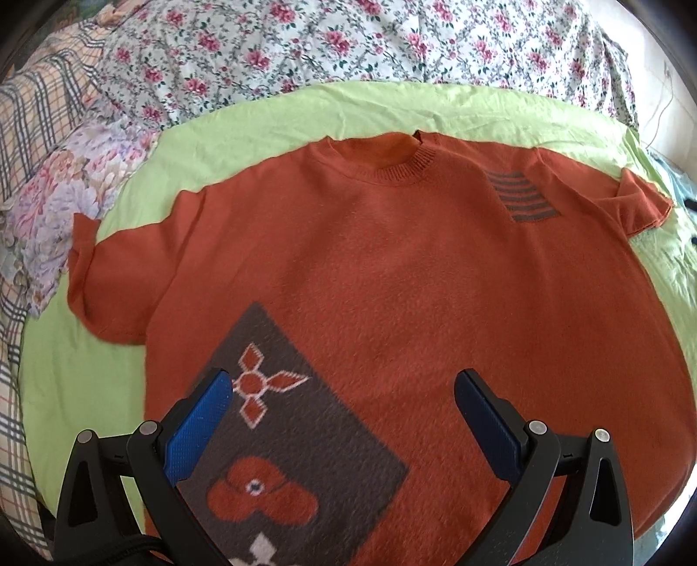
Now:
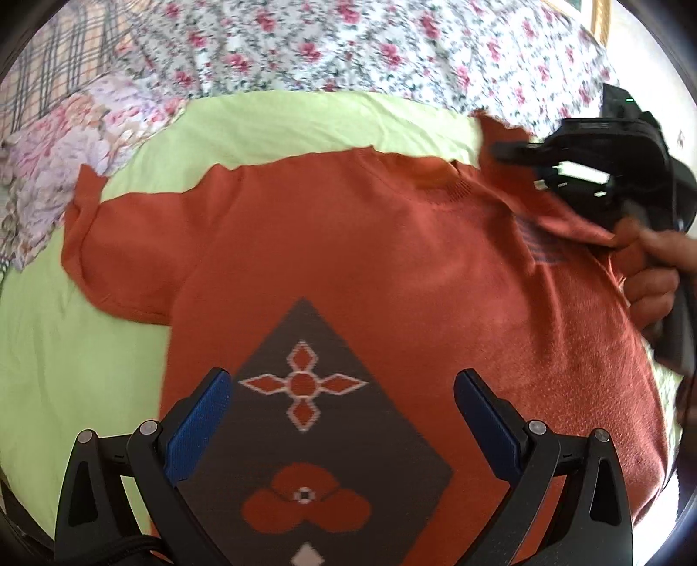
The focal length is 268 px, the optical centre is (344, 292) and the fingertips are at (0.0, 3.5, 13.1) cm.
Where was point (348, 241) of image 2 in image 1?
[299, 238]
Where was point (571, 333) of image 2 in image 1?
[565, 296]
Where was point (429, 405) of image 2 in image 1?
[378, 396]
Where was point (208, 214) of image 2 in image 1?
[177, 238]
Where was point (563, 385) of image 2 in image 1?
[557, 359]
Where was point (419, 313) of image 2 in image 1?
[370, 300]
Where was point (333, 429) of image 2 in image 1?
[279, 424]
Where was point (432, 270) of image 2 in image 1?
[388, 251]
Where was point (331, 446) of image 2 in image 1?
[277, 440]
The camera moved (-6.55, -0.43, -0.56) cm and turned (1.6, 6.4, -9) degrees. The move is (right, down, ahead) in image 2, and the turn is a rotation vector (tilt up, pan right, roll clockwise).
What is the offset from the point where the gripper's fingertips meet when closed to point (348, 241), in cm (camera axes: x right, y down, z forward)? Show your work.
Match in image 1: (299, 238)
Lens distortion: small
With the camera's turn undone = (299, 238) rotated by (-1.6, -6.4, 9) degrees = (277, 236)
Parallax in x = 277 − 348 = -71 px
Pixels from centre = 277 − 344 = -67 px
Depth = (focal length × move right − pixels from centre × move ahead) / parallax = (268 × (-6.55) − (-67) × (-0.56)) / (-71) = (-1755.4 − 37.52) / (-71) = -1792.92 / (-71) = 25.3 cm
Right of the camera = (x − centre x) × depth / focal length = (348 − 344) × 25.3 / 268 = 0.4 cm
Down from the camera = (y − centre y) × depth / focal length = (241 − 292) × 25.3 / 268 = -4.8 cm
From the fingertips = (right, down, depth) − fingertips = (0.4, -4.8, 25.3) − (0.0, 3.5, 13.1) = (0.4, -8.3, 12.2) cm
Between the fingers? no
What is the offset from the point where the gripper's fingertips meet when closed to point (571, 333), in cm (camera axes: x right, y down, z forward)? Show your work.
Match in image 1: (565, 296)
Lens distortion: too large to triangulate
Depth ≈ 20.0 cm
Right of the camera ≈ 23.5 cm
Down from the camera ≈ 4.2 cm
From the fingertips = (right, down, depth) − fingertips = (23.5, 4.2, 20.0) − (0.0, 3.5, 13.1) = (23.5, 0.7, 6.9) cm
Between the fingers? no
